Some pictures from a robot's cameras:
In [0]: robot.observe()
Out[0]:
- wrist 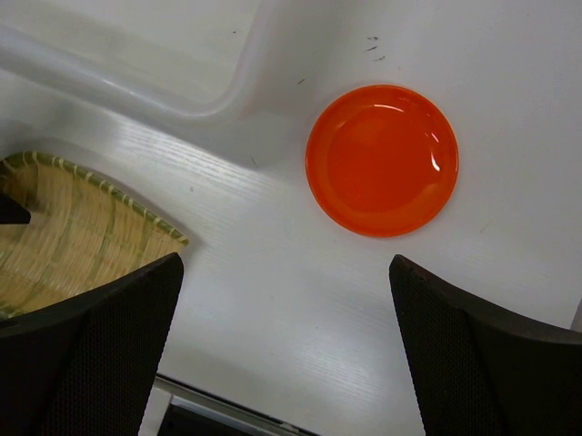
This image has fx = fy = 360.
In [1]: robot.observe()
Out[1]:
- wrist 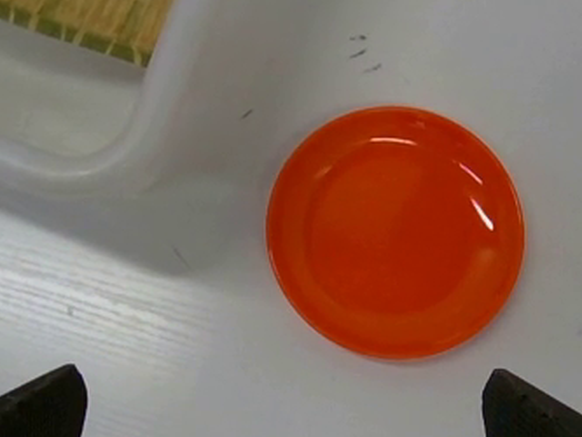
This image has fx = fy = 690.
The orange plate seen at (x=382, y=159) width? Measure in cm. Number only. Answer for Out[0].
15.3

